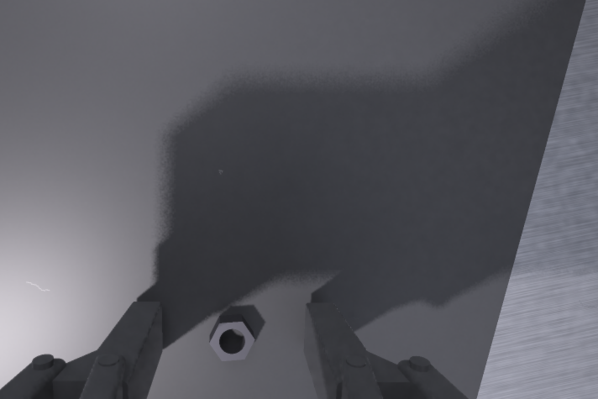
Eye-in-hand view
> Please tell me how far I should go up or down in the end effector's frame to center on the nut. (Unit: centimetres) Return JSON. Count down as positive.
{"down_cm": 0.7}
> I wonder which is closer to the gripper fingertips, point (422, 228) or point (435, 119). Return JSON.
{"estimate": "point (422, 228)"}
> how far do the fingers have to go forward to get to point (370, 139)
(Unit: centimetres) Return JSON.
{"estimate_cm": 0.8}
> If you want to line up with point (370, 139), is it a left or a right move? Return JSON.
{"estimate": "right"}
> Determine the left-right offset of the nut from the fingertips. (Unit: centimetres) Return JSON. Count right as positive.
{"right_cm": 0.1}
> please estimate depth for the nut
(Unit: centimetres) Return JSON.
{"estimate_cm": 14.3}
